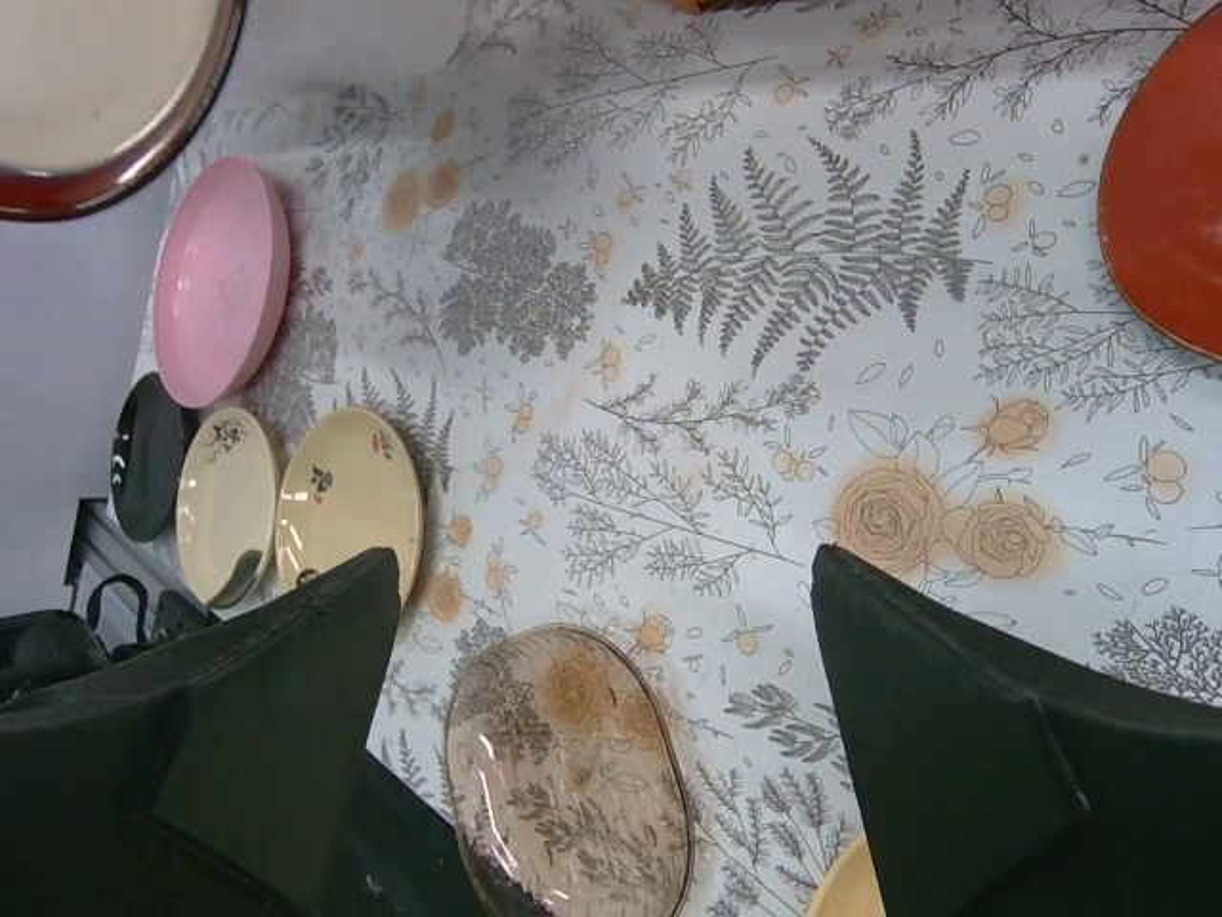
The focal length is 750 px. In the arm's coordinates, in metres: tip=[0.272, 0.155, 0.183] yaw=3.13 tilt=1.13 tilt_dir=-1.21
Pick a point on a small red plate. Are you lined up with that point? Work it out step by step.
Small red plate: at (1159, 190)
Where the gripper would land if lowered straight down: (881, 566)
Error right in the picture: about 0.096 m
Error up in the picture: about 0.113 m
Picture right, in the arm's axes = (cos(yaw), sin(yaw)) = (cos(3.13), sin(3.13)) = (-1.000, 0.012)
Picture up, in the arm's axes = (-sin(yaw), cos(yaw)) = (-0.012, -1.000)
Move = error right * picture right + error up * picture up = 0.096 * (-1.000, 0.012) + 0.113 * (-0.012, -1.000) = (-0.097, -0.112) m
Goal = tip + move = (0.272, 0.155) + (-0.097, -0.112) = (0.175, 0.043) m
Distance to move = sqrt((-0.097)^2 + (-0.112)^2) = 0.148 m
Lined up (within 0.02 m)? 0.148 >= 0.02, so no
